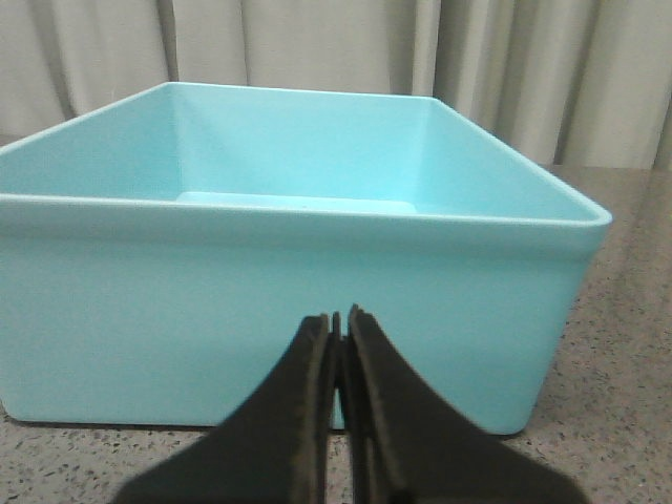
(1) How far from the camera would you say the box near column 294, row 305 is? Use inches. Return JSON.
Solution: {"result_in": 7.3}
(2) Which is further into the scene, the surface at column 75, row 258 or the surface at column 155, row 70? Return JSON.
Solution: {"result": "surface at column 155, row 70"}
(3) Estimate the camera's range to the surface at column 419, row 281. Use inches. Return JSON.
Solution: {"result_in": 7.1}
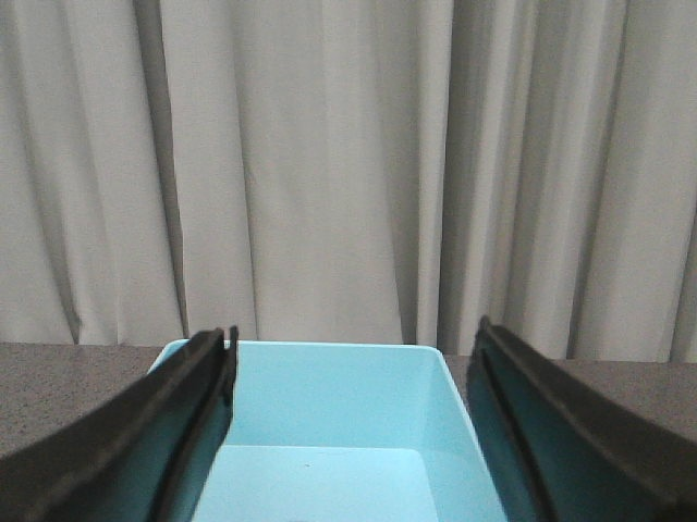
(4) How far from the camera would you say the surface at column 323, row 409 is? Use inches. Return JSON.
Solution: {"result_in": 19.1}
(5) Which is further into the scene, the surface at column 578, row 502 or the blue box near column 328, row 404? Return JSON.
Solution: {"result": "blue box near column 328, row 404"}
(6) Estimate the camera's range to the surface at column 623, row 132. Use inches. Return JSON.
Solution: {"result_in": 25.8}
